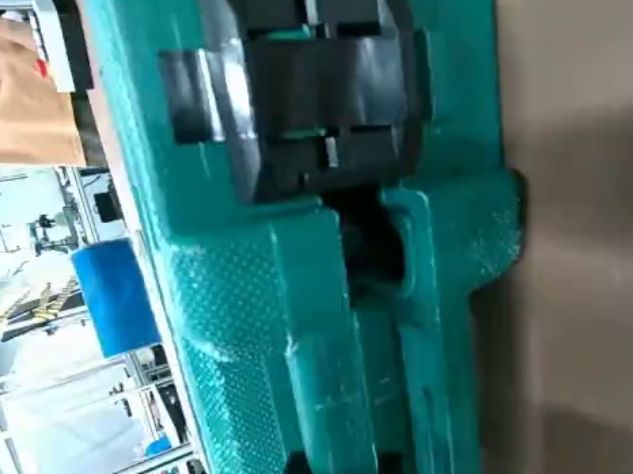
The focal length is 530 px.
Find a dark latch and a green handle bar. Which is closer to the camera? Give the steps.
Dark latch: at (303, 84), depth ~ 10.6 cm
Green handle bar: at (349, 371), depth ~ 12.9 cm
Depths: 10.6 < 12.9
Closer: dark latch
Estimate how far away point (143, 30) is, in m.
0.103
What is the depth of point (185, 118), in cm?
10.7
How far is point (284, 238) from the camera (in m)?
0.114
